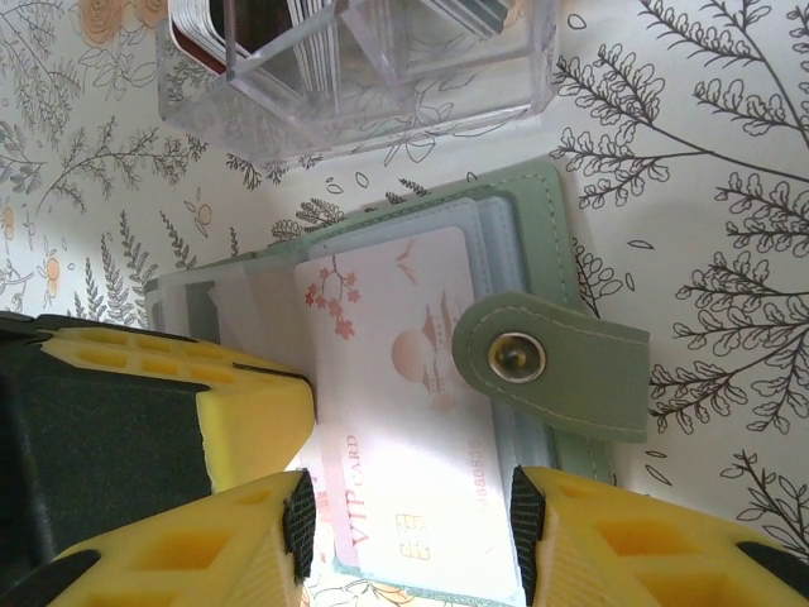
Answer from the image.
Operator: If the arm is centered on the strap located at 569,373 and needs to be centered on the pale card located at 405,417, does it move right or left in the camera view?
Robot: Left
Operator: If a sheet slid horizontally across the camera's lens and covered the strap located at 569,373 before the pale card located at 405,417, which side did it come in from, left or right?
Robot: Right
